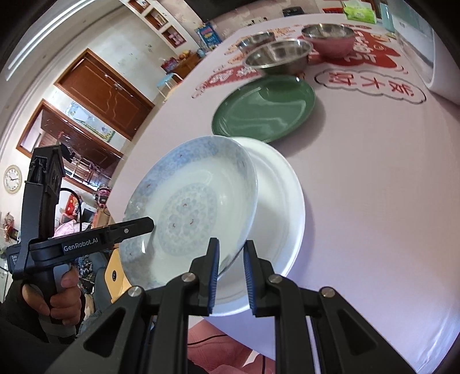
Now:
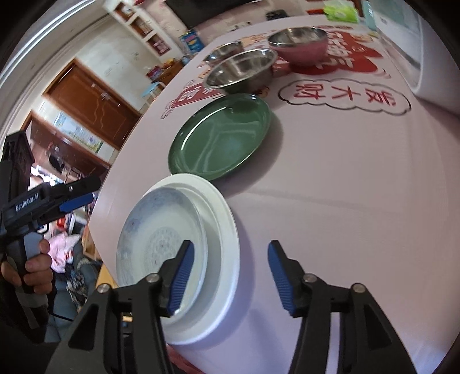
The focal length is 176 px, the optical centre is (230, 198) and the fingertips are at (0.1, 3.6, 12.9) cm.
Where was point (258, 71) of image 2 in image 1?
[294, 58]
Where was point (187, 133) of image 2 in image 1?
[230, 105]
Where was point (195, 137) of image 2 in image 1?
[239, 110]
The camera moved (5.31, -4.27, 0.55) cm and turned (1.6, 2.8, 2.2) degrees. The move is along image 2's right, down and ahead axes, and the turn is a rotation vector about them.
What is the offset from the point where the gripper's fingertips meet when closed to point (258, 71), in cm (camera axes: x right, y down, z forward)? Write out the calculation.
In image 1: (294, 58)
Lens distortion: too large to triangulate
Depth ~ 21.1 cm
Right of the camera ~ 4.2 cm
Down from the camera ~ -19.0 cm
Offset = (right, down, depth) - fingertips = (4.2, -19.0, 21.1) - (0.1, 3.6, 12.9) = (4.1, -22.6, 8.2) cm
If I closed now, would that point be between the fingertips? no
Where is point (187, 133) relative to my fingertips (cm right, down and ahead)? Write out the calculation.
In image 1: (230, 105)
Lens distortion: too large to triangulate
Depth ~ 29.1 cm
Right of the camera ~ -7.7 cm
Down from the camera ~ -11.5 cm
Offset = (right, down, depth) - fingertips = (-7.7, -11.5, 29.1) - (0.1, 3.6, 12.9) = (-7.8, -15.1, 16.2) cm
If I closed now, would that point be between the fingertips? no
